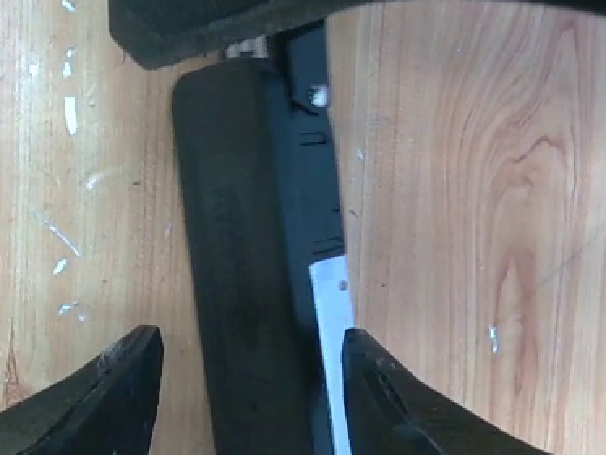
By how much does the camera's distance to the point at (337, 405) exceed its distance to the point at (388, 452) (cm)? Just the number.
5.8
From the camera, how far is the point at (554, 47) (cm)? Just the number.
22.3
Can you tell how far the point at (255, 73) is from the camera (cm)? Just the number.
14.4
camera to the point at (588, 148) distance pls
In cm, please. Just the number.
23.2
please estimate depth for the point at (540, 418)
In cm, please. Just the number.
22.8
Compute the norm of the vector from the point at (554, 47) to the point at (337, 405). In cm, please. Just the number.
14.9
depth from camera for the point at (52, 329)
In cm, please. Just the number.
15.6
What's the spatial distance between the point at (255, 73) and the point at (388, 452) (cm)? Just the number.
8.8
